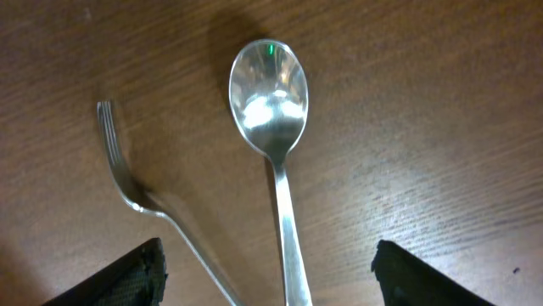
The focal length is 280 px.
[request] In this wrist-camera shot, is the metal fork near (138, 198) to the right or the left of the shiny metal spoon near (268, 83)?
[reply] left
[request] Tell me: right or left, which direction moves the gripper toward the long metal handle near (294, 279)?
[reply] right
[request] In the image, which vertical direction moves the gripper toward the long metal handle near (294, 279)?
[reply] down
[request] gripper goes 10 centimetres forward, fingertips short of the shiny metal spoon near (268, 83)? Reply YES or NO.
[reply] NO
